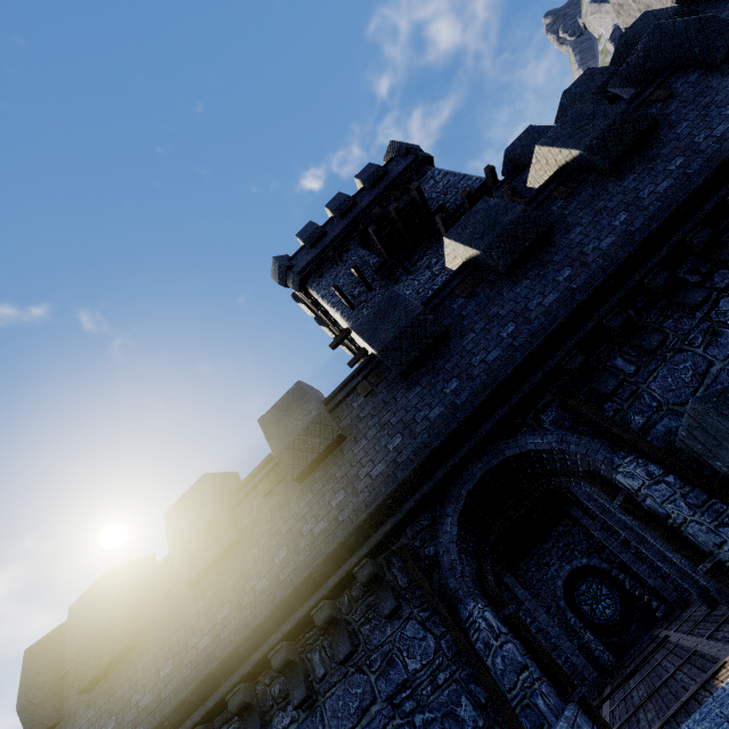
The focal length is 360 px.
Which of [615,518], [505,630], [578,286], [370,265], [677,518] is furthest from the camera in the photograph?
[370,265]

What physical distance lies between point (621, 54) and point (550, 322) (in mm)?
14691

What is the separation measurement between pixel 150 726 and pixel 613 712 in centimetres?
1148

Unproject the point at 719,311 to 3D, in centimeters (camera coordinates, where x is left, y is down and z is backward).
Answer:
(-558, -83, -573)

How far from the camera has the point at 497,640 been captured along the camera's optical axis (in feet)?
16.1

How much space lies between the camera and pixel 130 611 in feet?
25.7

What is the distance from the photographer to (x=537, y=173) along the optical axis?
8.98 metres

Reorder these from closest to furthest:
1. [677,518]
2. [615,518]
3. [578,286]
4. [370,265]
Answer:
[677,518]
[578,286]
[615,518]
[370,265]

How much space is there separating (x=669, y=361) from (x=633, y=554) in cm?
1801

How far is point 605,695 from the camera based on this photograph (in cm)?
1303

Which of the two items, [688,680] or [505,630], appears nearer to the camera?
[505,630]

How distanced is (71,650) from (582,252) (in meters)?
13.0

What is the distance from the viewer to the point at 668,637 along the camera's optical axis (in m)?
12.9

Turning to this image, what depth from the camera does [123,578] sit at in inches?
326

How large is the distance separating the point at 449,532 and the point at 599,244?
19.4ft

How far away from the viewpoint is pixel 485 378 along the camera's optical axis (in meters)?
6.60

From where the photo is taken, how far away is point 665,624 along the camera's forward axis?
15391 millimetres

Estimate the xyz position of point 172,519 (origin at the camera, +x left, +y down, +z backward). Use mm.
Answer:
(4221, 3419, -8016)

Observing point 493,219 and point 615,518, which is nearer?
point 493,219

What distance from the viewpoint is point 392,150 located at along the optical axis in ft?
73.2

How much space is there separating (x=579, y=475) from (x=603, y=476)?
0.63 m

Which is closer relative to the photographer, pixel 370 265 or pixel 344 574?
pixel 344 574

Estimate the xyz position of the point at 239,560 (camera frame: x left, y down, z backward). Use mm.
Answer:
(2474, 3898, -7230)
